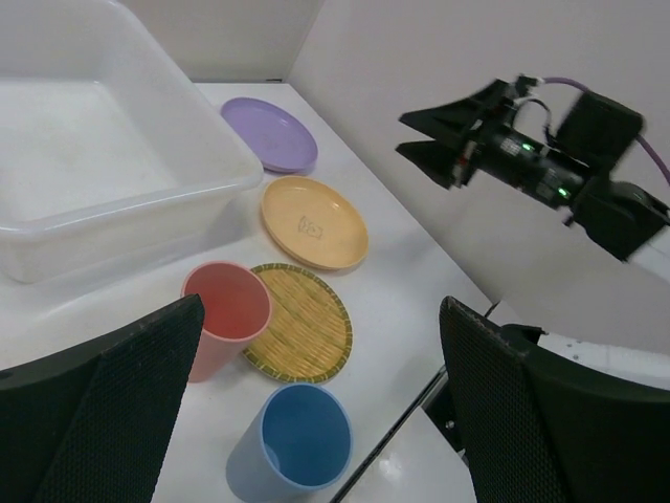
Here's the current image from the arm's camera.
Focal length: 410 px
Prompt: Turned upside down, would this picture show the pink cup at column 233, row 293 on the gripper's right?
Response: Yes.

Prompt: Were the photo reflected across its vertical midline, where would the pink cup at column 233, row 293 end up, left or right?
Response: Right.

